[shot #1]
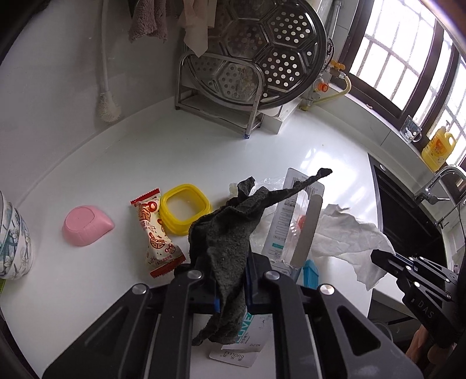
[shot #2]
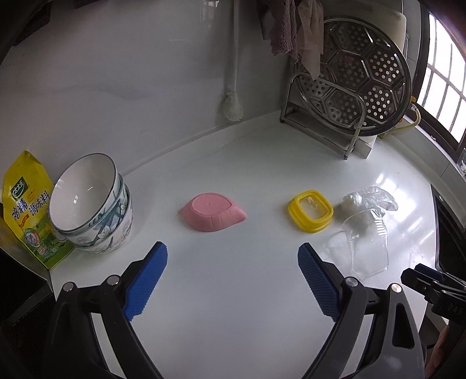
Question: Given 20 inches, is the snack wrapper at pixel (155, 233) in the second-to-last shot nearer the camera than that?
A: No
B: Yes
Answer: B

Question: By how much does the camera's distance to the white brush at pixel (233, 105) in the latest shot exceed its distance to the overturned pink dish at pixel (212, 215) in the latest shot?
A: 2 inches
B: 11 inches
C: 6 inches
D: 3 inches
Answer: D

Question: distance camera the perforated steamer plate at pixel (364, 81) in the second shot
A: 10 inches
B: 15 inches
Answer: A

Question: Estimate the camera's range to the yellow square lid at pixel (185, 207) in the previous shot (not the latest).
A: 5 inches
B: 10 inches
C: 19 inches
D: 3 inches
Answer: B

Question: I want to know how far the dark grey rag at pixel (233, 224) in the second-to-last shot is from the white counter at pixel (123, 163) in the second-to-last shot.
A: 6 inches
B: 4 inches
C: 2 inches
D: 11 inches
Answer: D

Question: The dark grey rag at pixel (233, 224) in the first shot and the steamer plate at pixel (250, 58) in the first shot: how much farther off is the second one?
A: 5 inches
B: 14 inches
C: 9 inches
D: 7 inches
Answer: D

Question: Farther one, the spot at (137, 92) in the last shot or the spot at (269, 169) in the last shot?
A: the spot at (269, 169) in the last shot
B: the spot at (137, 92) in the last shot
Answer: A

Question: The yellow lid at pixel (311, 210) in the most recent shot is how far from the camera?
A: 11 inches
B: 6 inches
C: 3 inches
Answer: A

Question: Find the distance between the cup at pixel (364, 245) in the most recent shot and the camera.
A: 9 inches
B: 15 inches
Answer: A

